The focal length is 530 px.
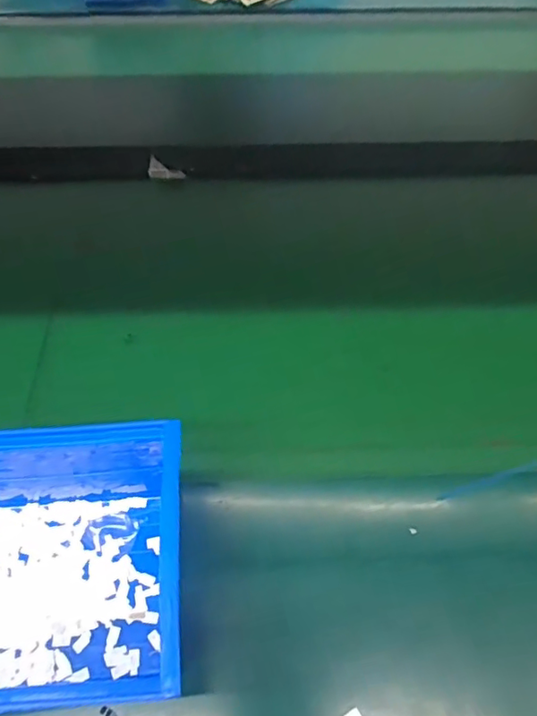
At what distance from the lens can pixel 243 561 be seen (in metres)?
0.269

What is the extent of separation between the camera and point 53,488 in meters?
0.283

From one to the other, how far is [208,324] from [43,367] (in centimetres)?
11.7

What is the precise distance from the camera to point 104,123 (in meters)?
0.709

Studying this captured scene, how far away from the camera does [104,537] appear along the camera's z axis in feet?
0.879

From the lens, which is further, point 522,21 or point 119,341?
point 522,21

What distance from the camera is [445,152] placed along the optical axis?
0.513 metres

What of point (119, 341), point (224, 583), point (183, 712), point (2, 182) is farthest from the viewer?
point (2, 182)

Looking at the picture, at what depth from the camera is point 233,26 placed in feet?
2.272

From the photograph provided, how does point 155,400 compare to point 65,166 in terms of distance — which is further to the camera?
point 65,166

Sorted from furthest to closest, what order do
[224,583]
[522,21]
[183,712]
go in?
1. [522,21]
2. [224,583]
3. [183,712]

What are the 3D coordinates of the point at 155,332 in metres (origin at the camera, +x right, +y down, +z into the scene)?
(-0.081, -0.018, 0.378)

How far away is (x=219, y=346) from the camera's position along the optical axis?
0.388m

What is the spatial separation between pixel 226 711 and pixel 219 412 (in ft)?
0.616

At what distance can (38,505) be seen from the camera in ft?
0.910

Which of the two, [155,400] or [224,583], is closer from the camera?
[224,583]

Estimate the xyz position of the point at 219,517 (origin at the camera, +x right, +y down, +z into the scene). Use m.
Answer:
(-0.026, 0.085, 0.280)

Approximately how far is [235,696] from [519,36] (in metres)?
0.782

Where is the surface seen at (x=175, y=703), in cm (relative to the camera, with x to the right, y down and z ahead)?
(-4.2, 15.6, 23.6)

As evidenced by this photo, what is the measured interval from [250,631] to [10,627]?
11.4 centimetres

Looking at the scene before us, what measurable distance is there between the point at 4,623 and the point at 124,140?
65.2 cm

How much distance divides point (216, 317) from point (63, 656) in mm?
233

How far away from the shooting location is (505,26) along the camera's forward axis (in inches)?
26.89
